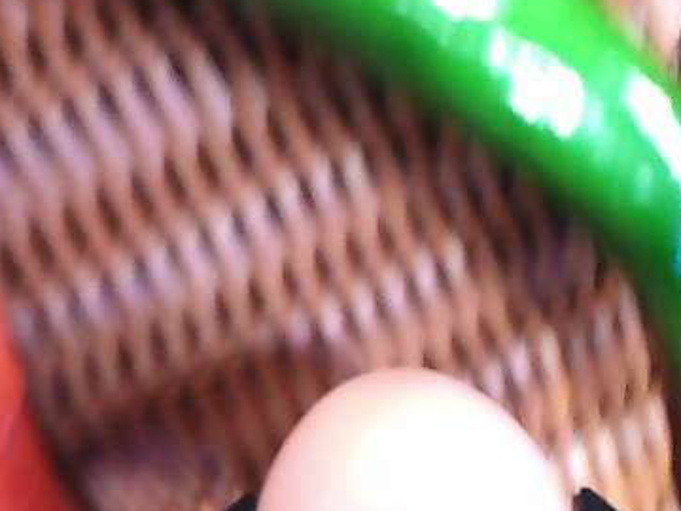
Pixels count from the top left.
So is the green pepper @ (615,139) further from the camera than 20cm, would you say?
no
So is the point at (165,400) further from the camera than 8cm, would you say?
yes
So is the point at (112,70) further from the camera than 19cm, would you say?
no
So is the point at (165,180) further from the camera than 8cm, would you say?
yes
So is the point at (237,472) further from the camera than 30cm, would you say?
no
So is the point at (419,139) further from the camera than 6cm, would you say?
yes
